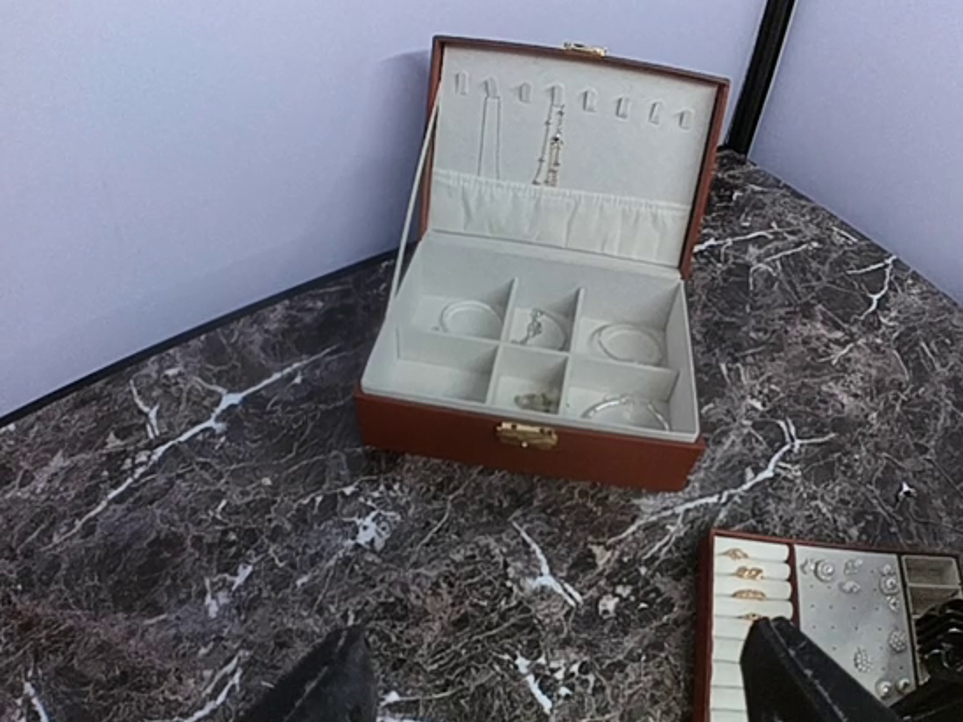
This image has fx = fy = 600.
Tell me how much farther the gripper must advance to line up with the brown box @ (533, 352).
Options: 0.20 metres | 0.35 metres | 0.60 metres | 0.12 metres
0.35 metres
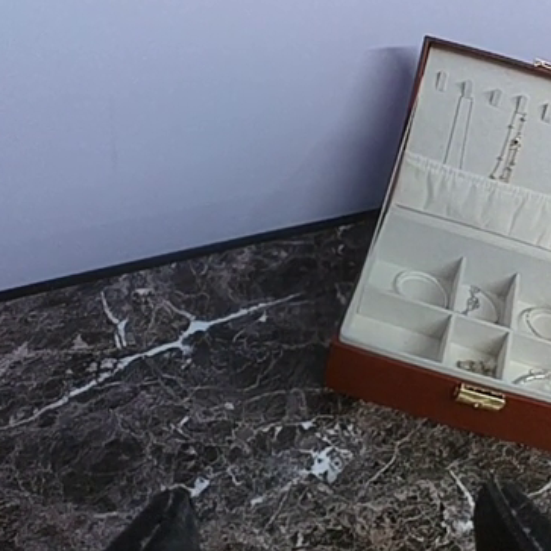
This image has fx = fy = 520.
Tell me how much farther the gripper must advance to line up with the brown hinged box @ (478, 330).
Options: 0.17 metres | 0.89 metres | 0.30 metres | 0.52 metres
0.30 metres
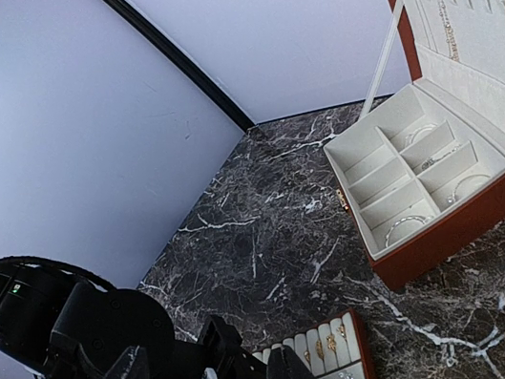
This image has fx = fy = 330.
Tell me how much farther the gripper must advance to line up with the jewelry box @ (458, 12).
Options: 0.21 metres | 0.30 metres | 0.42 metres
0.21 metres
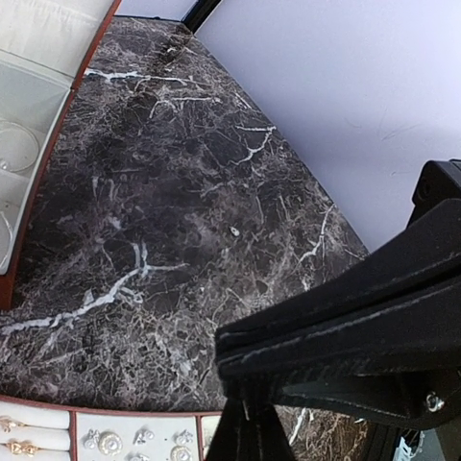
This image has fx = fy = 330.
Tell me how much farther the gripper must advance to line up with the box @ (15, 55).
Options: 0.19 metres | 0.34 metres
0.19 metres
